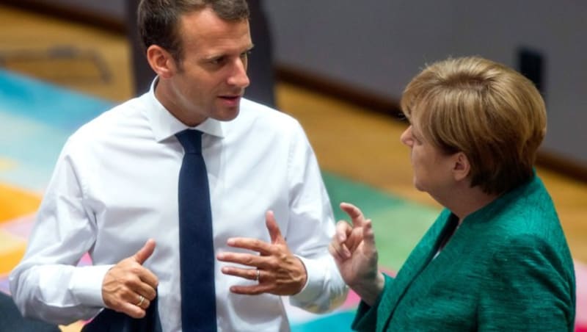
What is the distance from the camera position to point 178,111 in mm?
5230

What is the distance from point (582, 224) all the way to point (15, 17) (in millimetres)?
8923

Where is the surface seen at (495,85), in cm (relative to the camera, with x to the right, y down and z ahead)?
(39, -16, 436)

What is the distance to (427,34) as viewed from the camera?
13.1 m

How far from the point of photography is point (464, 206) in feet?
15.1

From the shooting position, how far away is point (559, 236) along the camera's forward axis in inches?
175

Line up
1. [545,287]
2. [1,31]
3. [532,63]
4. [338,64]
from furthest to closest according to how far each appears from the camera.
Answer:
[1,31] > [338,64] > [532,63] > [545,287]

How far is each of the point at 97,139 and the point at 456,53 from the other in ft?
25.4

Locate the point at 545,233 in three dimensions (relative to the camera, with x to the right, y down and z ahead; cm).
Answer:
(49, 13, 435)

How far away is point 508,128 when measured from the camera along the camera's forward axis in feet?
14.0

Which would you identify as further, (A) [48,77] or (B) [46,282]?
(A) [48,77]

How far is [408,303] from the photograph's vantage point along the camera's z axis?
463 centimetres

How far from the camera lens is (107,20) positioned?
58.0ft

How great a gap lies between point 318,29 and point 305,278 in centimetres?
925

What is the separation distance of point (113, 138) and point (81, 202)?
18 centimetres

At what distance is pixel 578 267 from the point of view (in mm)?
9375

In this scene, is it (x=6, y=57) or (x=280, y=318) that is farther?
(x=6, y=57)

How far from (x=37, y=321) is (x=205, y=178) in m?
0.71

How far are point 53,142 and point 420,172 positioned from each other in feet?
26.1

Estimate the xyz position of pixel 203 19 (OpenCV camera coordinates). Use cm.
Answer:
(-20, -32, 493)

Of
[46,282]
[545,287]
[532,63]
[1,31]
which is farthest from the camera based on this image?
[1,31]

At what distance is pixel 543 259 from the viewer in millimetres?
4277

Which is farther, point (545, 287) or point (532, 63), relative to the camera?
point (532, 63)
